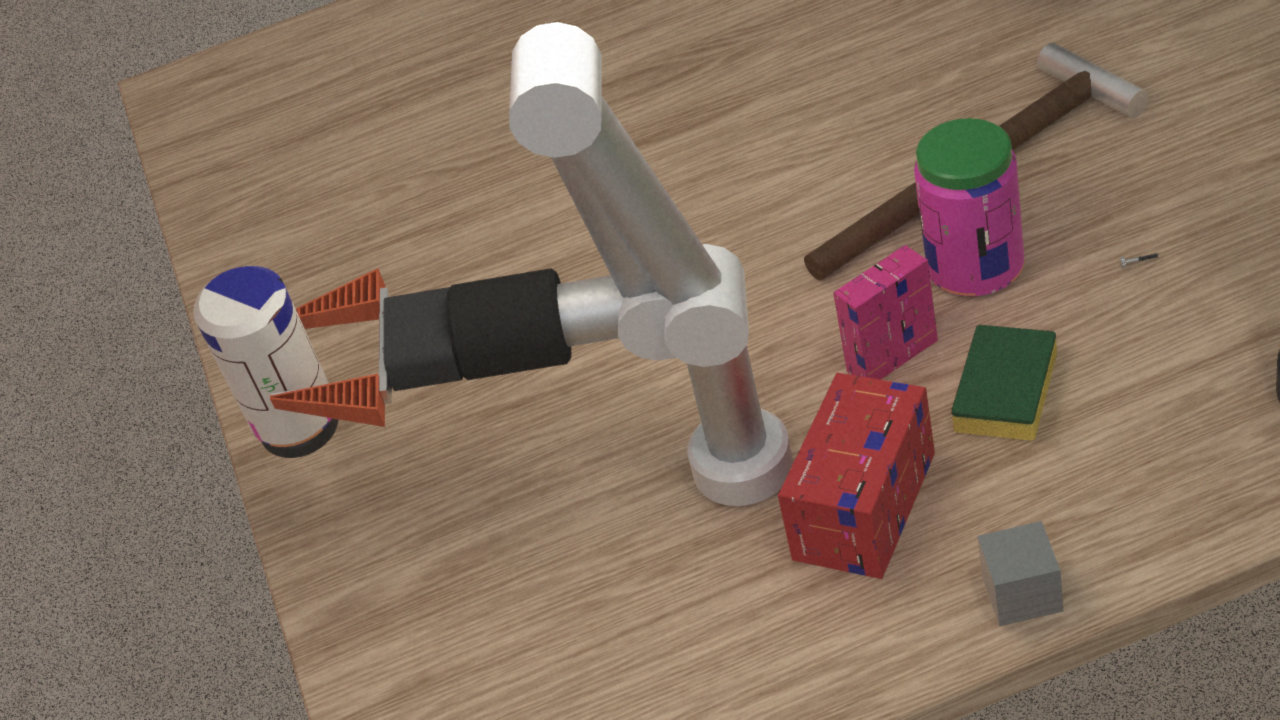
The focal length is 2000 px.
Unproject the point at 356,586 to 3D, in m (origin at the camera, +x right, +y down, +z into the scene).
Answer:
(-0.219, 0.175, 1.543)

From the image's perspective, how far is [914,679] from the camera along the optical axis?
138.1 centimetres

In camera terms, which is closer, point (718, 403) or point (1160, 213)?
point (718, 403)

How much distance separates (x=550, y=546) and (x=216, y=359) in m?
0.295

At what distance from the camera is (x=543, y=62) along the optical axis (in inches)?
49.86

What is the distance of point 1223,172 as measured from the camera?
1684 millimetres

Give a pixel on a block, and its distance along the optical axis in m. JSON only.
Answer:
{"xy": [1020, 573], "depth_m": 1.371}

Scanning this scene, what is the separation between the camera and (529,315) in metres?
1.412

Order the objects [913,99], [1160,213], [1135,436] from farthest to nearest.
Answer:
[913,99] → [1160,213] → [1135,436]

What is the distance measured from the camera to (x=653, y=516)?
1534 millimetres

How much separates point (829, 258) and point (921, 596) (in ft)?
1.157

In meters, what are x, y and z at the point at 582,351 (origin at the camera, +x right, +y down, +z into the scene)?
(-0.048, -0.007, 1.681)

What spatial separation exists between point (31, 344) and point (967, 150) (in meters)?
1.995

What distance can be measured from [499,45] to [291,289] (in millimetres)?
374

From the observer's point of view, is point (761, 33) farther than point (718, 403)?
Yes

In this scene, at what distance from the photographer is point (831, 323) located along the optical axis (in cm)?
164.7

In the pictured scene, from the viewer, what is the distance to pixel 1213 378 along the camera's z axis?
1.524 meters

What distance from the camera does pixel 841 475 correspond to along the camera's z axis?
1427 millimetres
